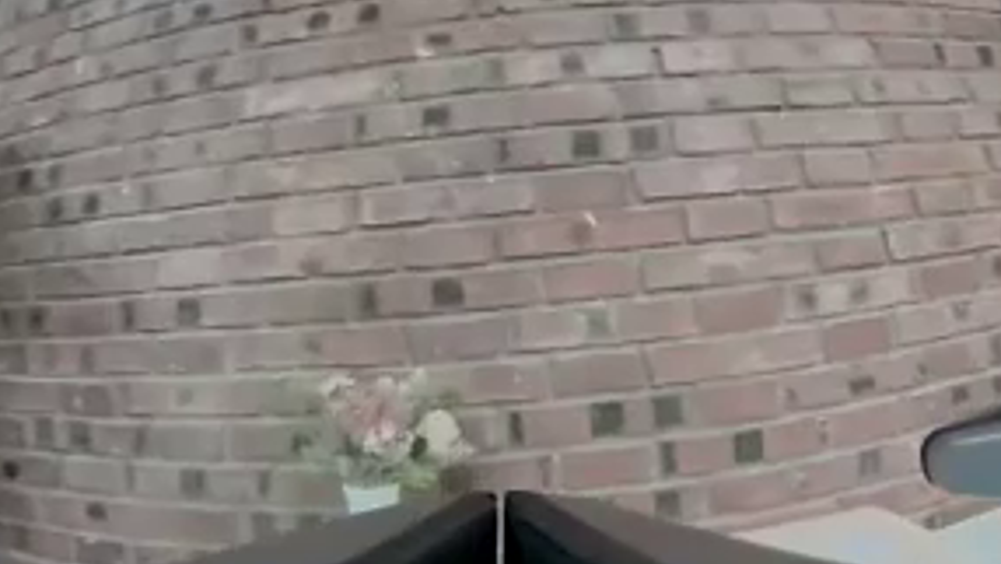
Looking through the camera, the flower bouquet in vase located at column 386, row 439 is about 478 mm away.
